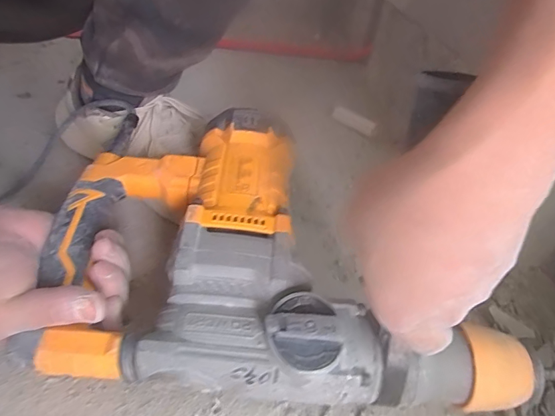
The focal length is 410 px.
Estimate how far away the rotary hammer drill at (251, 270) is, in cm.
31.7
